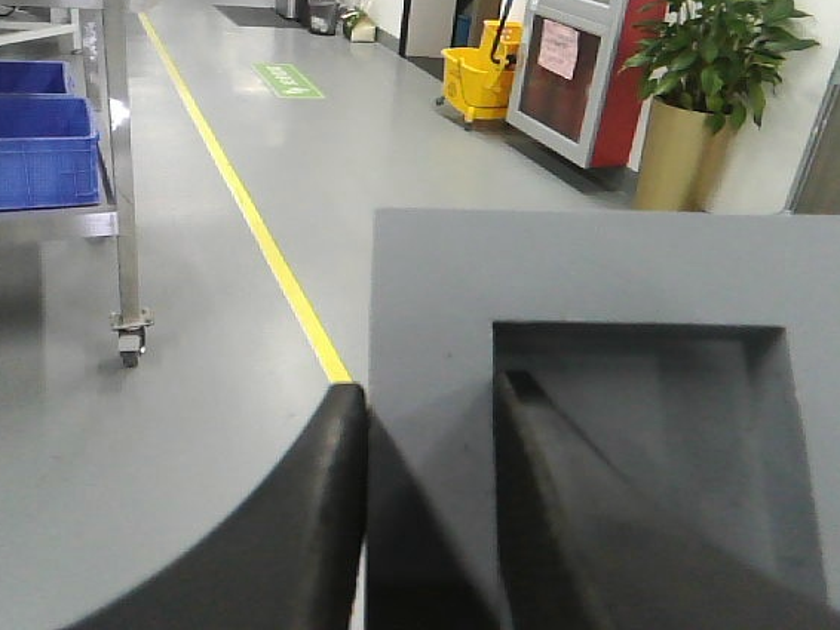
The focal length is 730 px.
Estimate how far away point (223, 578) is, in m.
0.07
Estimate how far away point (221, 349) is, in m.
1.89
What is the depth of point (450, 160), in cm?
346.0
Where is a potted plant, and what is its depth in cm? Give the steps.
Position in the image: (708, 67)
Endpoints: (624, 63), (764, 103)
Apparent size = √((764 - 624)² + (103 - 63)²) = 146 px
Physical size ≈ 50.1 cm
Distance from the camera = focal length · physical size / apparent size = 730 · 50.1 / 146 = 250.5 cm
